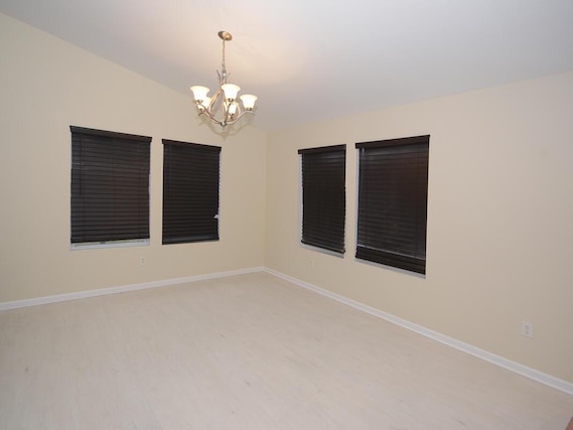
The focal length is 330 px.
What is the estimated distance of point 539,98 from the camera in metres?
2.64

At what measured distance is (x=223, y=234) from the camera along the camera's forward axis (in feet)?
17.3

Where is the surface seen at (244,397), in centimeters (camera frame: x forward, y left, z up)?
(226, 29, -126)

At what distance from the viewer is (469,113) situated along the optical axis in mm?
3045

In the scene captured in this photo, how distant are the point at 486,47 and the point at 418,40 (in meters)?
0.48

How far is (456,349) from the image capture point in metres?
3.10

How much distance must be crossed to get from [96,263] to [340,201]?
3288 mm

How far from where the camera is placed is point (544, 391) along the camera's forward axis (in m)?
2.51

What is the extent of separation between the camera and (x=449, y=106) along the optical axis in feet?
10.5

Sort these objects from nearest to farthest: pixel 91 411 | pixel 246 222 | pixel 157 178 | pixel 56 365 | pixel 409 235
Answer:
pixel 91 411 < pixel 56 365 < pixel 409 235 < pixel 157 178 < pixel 246 222

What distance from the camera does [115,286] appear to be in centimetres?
431

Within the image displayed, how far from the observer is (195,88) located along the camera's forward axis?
2631 millimetres

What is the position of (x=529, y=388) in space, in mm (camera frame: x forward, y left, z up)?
(2537, -1823, -1303)

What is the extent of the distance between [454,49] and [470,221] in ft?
4.80

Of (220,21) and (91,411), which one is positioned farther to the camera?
(220,21)

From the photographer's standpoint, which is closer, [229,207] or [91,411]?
[91,411]

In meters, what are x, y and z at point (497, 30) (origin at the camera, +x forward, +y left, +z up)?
(2.26, -1.42, 1.24)

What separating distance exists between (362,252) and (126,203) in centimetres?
317

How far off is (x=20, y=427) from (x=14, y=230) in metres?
2.55

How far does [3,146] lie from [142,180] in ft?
4.95

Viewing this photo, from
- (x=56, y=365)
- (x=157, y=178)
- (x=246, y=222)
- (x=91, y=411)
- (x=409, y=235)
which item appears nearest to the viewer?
(x=91, y=411)

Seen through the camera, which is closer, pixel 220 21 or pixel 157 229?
pixel 220 21

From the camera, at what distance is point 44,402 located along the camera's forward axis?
6.88 ft
